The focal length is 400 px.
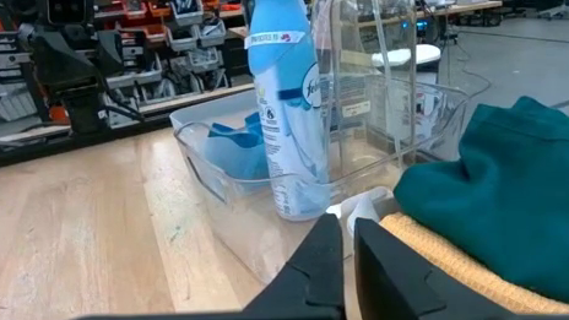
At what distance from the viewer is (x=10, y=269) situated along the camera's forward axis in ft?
1.304

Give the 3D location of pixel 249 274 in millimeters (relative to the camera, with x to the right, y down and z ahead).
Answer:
(-29, 96, 337)

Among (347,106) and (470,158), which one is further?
(347,106)

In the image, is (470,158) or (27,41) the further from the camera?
(27,41)

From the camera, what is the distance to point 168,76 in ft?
7.642

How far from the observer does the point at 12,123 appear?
8.758 feet

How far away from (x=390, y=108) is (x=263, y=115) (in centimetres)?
11.6

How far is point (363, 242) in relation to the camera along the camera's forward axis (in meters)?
0.086

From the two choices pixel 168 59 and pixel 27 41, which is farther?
pixel 168 59

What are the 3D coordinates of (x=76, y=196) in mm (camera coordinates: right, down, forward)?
(-264, 47, 523)

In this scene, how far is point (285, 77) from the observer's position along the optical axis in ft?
1.098

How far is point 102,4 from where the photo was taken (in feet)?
6.852

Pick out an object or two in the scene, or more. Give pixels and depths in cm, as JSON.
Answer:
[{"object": "green cloth", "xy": [531, 191], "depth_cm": 22.0}, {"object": "orange cloth", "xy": [470, 262], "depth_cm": 19.9}]

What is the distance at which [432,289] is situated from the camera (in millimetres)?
64

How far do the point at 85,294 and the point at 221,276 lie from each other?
0.117m

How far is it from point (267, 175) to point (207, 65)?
200.4cm

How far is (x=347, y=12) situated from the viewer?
0.328 m

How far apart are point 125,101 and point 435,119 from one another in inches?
23.88
